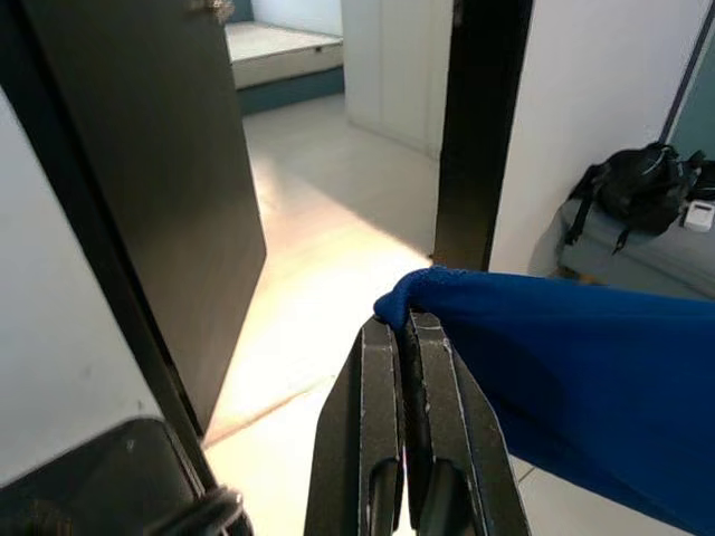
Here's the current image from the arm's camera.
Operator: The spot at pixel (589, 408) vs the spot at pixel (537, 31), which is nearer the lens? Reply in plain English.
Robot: The nearer to the camera, of the spot at pixel (589, 408) and the spot at pixel (537, 31), is the spot at pixel (589, 408).
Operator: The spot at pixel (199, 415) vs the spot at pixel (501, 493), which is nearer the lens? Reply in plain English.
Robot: The nearer to the camera, of the spot at pixel (199, 415) and the spot at pixel (501, 493), is the spot at pixel (501, 493).
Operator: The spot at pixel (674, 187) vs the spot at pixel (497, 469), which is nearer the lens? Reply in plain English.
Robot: The nearer to the camera, of the spot at pixel (674, 187) and the spot at pixel (497, 469), is the spot at pixel (497, 469).
